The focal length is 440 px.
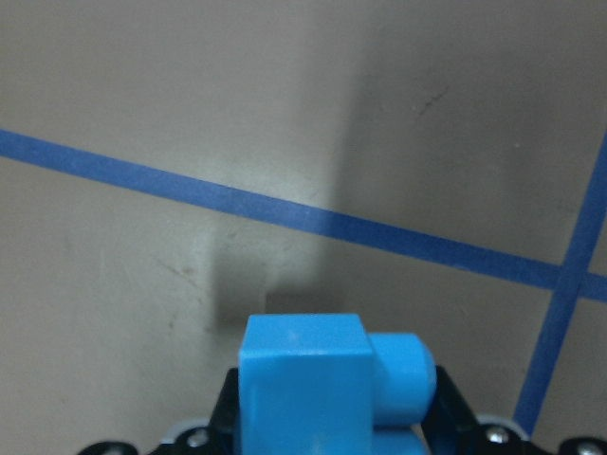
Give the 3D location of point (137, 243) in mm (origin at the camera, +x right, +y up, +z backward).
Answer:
(-65, -5, -170)

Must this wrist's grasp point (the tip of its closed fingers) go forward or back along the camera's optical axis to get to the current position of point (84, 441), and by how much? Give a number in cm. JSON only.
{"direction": "forward", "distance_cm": 2.3}

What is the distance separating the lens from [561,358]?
17.4 cm

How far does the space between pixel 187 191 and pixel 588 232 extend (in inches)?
6.01

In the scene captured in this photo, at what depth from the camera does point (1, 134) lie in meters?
0.16

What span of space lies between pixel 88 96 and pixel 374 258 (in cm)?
12.2

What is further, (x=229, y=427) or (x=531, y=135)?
(x=531, y=135)

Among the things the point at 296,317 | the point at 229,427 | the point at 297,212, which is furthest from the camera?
the point at 297,212

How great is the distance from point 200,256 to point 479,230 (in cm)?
10.7

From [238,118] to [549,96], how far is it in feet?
0.37

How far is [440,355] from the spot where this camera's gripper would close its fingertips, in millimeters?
44

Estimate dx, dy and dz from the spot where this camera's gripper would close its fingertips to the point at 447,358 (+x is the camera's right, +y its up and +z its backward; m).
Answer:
(0.044, 0.006, -0.014)

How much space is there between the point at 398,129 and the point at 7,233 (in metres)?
0.15

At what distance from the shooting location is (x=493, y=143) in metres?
0.16

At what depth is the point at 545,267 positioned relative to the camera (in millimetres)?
168

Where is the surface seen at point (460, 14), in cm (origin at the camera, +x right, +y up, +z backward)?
(5.4, 7.6, -15.5)

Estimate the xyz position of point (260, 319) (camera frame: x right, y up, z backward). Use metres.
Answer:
(-0.015, -0.029, -0.142)

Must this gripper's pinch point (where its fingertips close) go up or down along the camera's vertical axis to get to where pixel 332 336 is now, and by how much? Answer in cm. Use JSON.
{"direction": "up", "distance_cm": 2.6}

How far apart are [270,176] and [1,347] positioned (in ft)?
0.43

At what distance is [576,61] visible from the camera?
15.6cm

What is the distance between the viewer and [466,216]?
0.545 ft

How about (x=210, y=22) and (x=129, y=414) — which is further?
(x=129, y=414)

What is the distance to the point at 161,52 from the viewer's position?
0.16 meters

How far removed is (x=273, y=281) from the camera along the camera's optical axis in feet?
0.56

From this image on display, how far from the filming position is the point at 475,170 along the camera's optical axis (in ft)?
0.54

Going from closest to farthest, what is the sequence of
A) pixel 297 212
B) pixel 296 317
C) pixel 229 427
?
pixel 229 427, pixel 296 317, pixel 297 212
